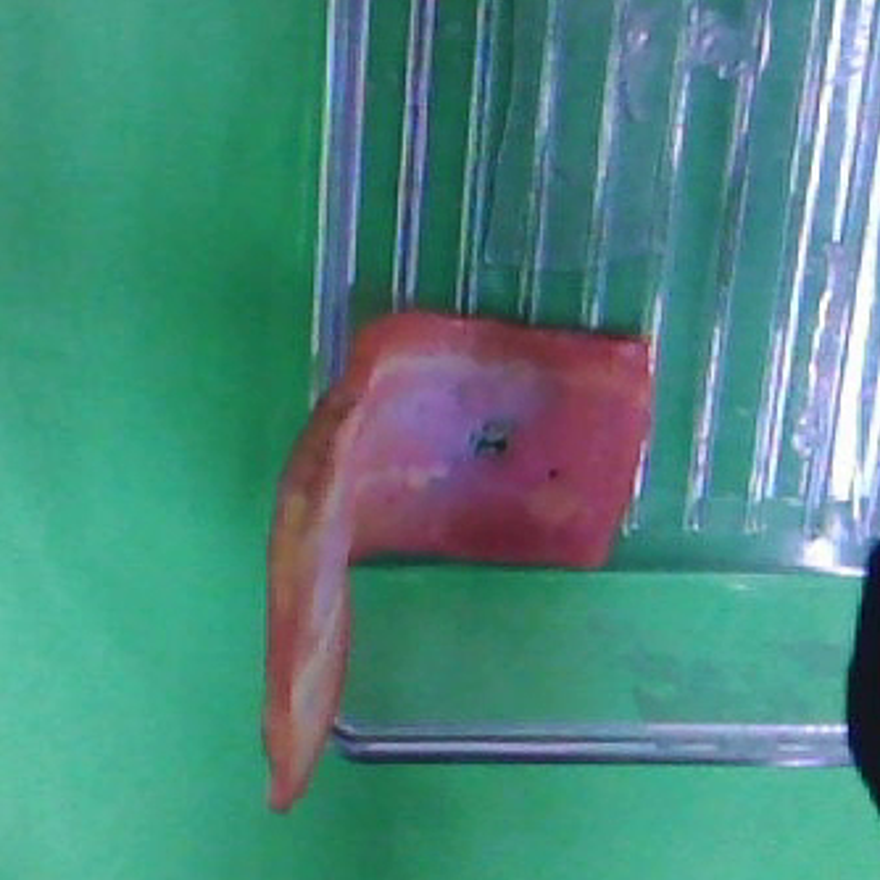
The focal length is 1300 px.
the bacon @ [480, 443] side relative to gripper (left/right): right
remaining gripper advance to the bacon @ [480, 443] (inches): 4.0
